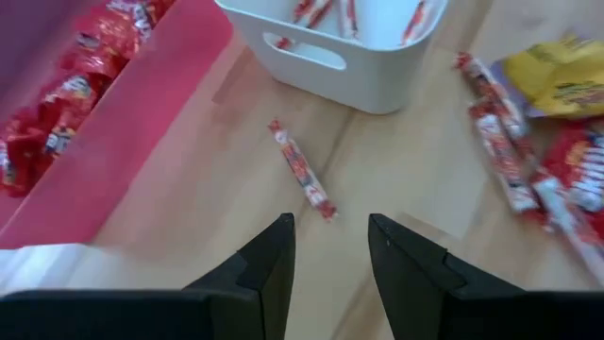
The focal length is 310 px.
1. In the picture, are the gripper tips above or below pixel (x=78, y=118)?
below
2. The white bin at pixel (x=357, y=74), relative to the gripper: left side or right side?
right
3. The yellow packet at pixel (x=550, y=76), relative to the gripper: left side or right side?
right
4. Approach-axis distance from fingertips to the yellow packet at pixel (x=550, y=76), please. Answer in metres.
0.101 metres
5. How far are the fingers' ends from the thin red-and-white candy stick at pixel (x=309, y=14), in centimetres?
20.7 centimetres
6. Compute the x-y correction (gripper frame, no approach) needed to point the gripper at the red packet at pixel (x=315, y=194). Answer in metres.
left by 0.003 metres, down by 0.030 metres
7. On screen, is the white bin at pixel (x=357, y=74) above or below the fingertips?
above
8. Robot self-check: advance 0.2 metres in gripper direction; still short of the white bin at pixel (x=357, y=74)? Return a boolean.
false
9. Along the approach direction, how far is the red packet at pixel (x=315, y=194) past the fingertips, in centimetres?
9.5 centimetres
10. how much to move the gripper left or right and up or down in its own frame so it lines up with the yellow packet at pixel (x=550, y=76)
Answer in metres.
right by 0.142 metres, up by 0.048 metres
